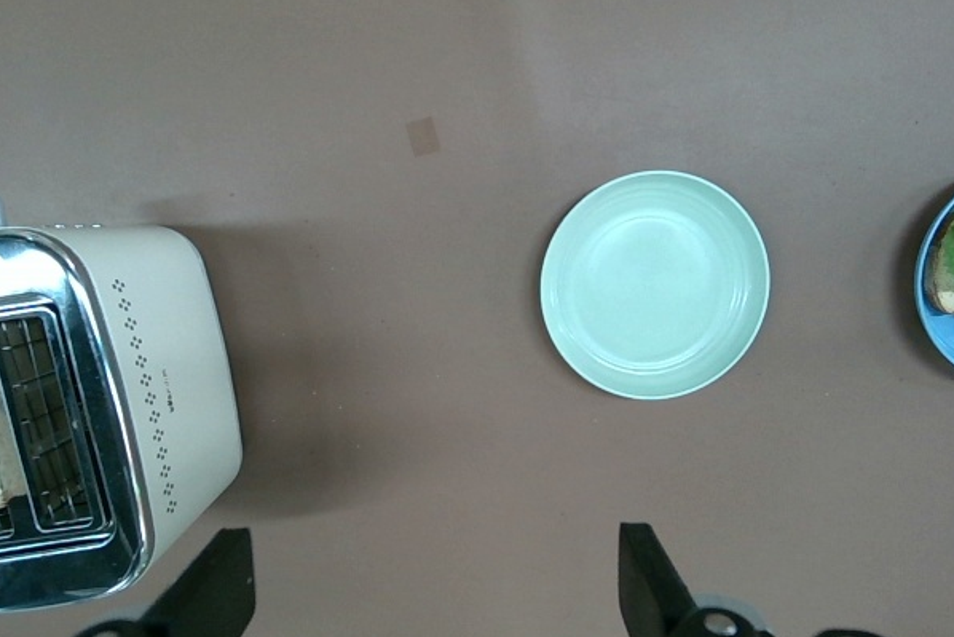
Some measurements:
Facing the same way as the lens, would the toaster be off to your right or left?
Left.
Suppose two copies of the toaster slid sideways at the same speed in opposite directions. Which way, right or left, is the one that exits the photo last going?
Right.
